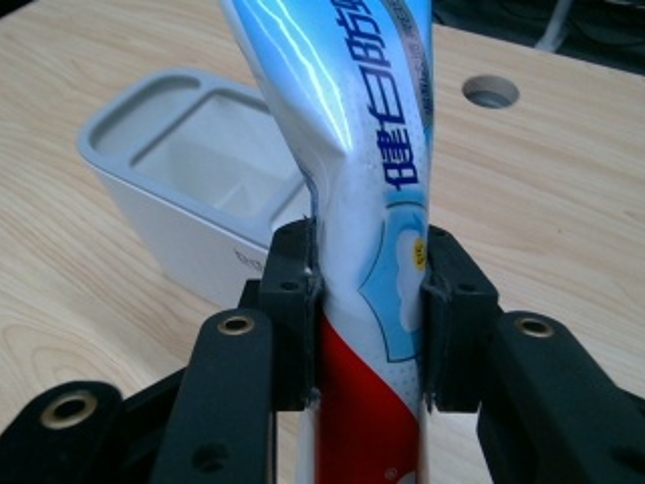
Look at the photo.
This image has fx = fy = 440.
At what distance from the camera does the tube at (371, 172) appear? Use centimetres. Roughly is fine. The tube at (371, 172) sits about 8 cm away.
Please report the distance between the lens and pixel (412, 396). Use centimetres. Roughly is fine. 8 cm.
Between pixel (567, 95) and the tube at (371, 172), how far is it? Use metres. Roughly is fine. Somewhere around 0.38 m.
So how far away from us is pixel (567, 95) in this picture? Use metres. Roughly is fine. That's 0.38 m.
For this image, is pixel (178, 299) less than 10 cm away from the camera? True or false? false
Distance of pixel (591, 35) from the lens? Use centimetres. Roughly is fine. Maybe 154 cm.
